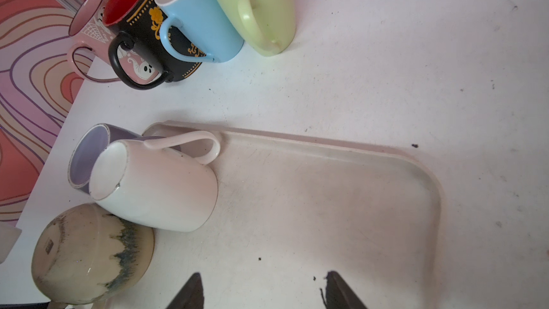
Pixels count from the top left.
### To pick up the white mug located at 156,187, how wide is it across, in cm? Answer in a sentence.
From the image, the width of the white mug located at 156,187 is estimated at 7.9 centimeters.

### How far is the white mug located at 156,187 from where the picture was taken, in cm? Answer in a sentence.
Relative to the camera, the white mug located at 156,187 sits at a depth of 19.0 centimeters.

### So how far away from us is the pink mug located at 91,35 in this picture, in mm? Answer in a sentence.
The z-distance from the camera to the pink mug located at 91,35 is 318 millimeters.

